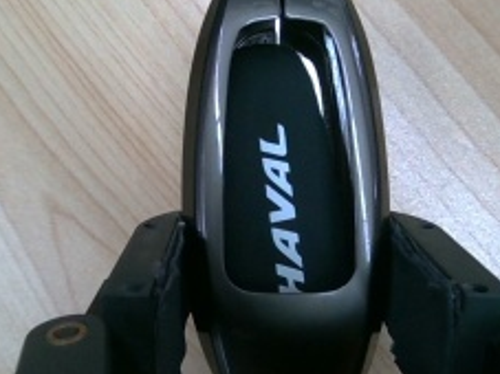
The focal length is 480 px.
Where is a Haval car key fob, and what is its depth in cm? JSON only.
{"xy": [285, 183], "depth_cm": 8.8}
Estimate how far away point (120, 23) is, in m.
0.14
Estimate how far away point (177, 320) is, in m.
0.08
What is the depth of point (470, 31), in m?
0.12
